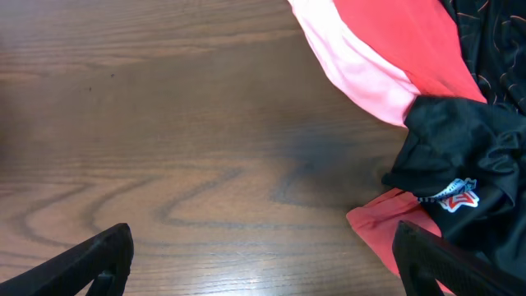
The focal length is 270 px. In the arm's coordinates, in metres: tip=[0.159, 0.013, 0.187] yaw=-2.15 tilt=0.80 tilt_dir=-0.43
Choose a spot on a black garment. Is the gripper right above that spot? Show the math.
Black garment: pixel (460, 156)
Spot straight below the gripper: (289, 246)
Offset right in the picture ≈ 0.175 m
Offset up in the picture ≈ 0.086 m
Picture right, in the arm's axes = (cos(yaw), sin(yaw)) = (cos(-2.15), sin(-2.15)) = (-0.547, -0.837)
Picture up, in the arm's axes = (-sin(yaw), cos(yaw)) = (0.837, -0.547)
Move = offset right × picture right + offset up × picture up = 0.175 × (-0.547, -0.837) + 0.086 × (0.837, -0.547) = (-0.024, -0.194) m
New position = tip + move = (0.159, 0.013) + (-0.024, -0.194) = (0.135, -0.181) m
Length of the move = √((-0.024)² + (-0.194)²) = 0.195 m
Lined up (within 0.02 m)? 0.195 ≥ 0.02, so no
